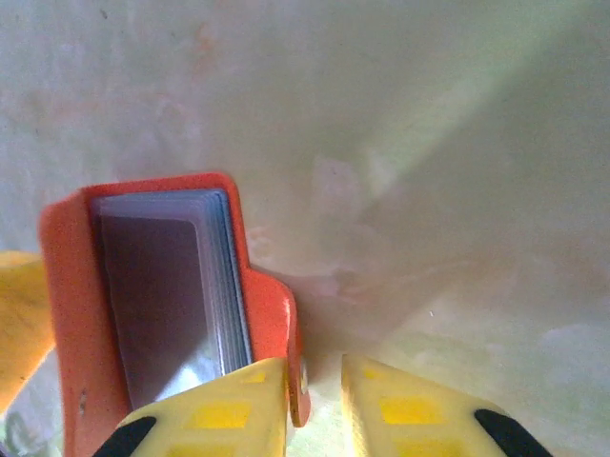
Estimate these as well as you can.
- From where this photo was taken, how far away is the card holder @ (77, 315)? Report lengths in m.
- Approx. 0.121 meters.
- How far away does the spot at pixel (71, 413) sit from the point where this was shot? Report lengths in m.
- Approx. 0.114 meters.
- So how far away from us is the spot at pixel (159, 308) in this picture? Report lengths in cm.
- Approx. 12.8 centimeters.
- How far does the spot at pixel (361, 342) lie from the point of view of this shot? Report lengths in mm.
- Approx. 98 millimeters.
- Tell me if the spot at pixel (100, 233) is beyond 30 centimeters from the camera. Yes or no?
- No.
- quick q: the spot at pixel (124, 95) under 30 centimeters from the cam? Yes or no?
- Yes.
